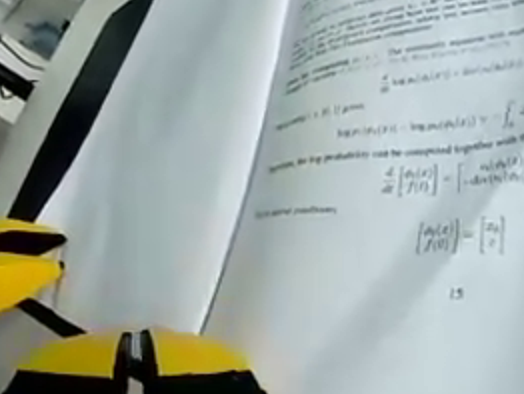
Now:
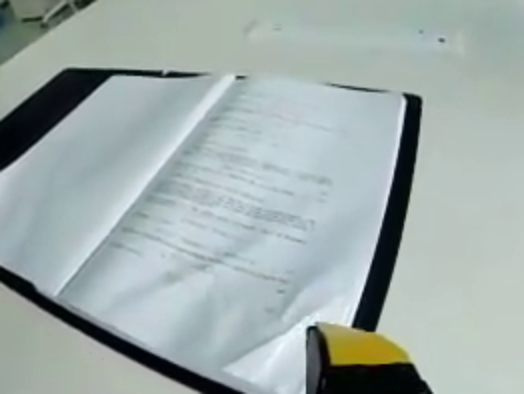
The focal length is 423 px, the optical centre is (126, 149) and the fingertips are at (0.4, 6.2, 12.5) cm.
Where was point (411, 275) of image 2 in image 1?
out of view
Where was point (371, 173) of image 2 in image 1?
out of view
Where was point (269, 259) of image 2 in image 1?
out of view
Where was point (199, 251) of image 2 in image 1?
[462, 134]
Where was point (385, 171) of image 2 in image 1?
out of view
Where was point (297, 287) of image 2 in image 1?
out of view
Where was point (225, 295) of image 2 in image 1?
out of view
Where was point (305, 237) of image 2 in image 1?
out of view
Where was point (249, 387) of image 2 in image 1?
out of view
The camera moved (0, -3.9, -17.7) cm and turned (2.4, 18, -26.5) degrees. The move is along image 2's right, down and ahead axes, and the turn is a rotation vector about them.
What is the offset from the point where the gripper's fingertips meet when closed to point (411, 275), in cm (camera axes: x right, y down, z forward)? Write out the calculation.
Match in image 1: out of view, so can't triangulate
Depth by eye ≈ 21.3 cm
Right of the camera ≈ 17.8 cm
Down from the camera ≈ 7.9 cm
Offset = (right, down, depth) − fingertips = (17.8, 7.9, 21.3) − (0.4, 6.2, 12.5) = (17.4, 1.7, 8.8) cm
Would the fingertips close on that exact spot? no
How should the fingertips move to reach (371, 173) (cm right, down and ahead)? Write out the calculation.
Match in image 1: out of view, so can't triangulate
Depth by eye ≈ 28.3 cm
Right of the camera ≈ 18.6 cm
Down from the camera ≈ 1.8 cm
Offset = (right, down, depth) − fingertips = (18.6, 1.8, 28.3) − (0.4, 6.2, 12.5) = (18.2, -4.4, 15.8) cm
Would the fingertips close on that exact spot? no
